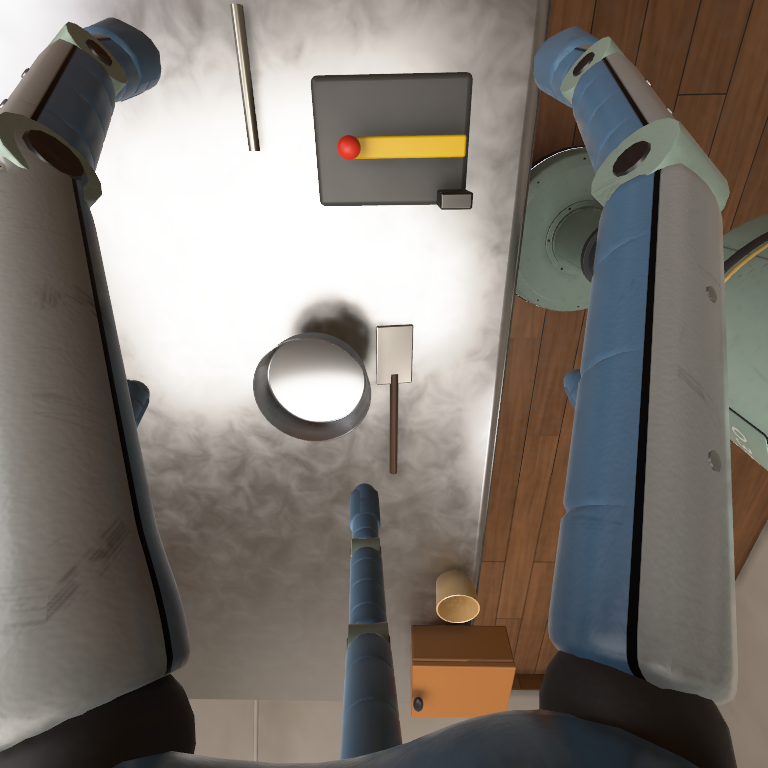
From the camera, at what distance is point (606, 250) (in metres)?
0.06

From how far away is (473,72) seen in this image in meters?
0.57

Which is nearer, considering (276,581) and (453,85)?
(453,85)

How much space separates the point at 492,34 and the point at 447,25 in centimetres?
5.9

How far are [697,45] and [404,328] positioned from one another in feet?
4.25

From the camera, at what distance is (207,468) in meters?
0.89

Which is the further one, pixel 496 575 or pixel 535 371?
pixel 496 575

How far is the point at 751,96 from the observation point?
1275 millimetres

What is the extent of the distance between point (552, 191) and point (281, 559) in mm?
1152

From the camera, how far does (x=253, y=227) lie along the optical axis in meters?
0.67

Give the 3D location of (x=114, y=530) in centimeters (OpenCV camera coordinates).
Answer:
(-2.5, 1.3, 4.0)

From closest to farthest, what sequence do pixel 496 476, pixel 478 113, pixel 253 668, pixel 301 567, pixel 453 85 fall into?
pixel 453 85 → pixel 478 113 → pixel 301 567 → pixel 253 668 → pixel 496 476

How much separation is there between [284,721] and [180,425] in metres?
2.44

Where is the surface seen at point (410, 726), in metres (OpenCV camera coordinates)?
(0.147, 1.902, 2.427)

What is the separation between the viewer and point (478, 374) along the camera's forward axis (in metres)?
0.78

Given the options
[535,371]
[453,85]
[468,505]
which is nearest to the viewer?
[453,85]

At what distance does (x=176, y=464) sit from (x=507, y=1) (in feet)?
3.04

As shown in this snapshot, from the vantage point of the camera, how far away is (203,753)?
233.2 centimetres

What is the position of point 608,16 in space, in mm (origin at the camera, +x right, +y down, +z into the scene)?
(616, -1008, 1198)

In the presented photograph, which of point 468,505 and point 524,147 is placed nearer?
point 524,147

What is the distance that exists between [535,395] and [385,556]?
1024 millimetres

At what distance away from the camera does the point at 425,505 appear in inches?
36.36

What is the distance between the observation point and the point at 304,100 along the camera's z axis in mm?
594
